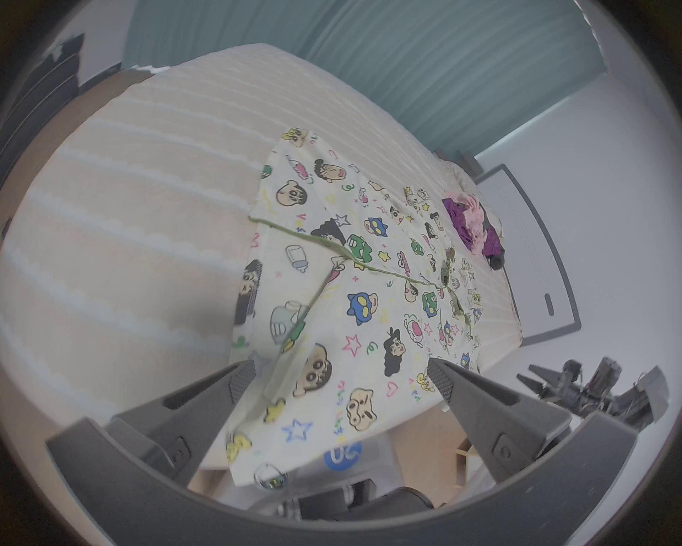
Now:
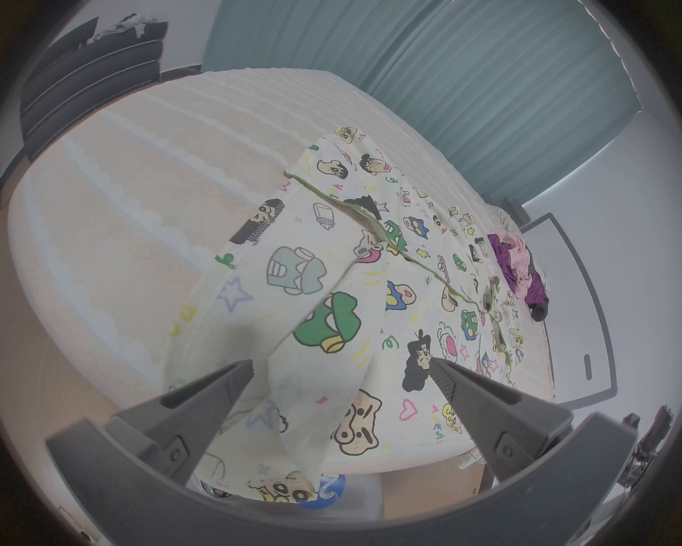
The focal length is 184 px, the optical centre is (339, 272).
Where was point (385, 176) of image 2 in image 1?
[341, 183]
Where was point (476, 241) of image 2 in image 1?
[431, 216]
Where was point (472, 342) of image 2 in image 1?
[434, 318]
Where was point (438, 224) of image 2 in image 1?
[395, 215]
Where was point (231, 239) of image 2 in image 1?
[235, 322]
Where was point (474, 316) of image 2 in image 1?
[433, 295]
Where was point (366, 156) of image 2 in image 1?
[319, 161]
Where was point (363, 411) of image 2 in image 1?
[363, 400]
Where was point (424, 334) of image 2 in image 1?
[394, 329]
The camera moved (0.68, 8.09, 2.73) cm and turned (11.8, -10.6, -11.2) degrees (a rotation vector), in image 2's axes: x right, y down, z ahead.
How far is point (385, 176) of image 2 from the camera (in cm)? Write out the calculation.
In image 1: (341, 183)
Lens distortion: too large to triangulate
Estimated depth ≈ 28.0 cm
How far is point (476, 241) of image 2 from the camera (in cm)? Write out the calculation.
In image 1: (431, 216)
Lens distortion: too large to triangulate
Estimated depth ≈ 41.8 cm
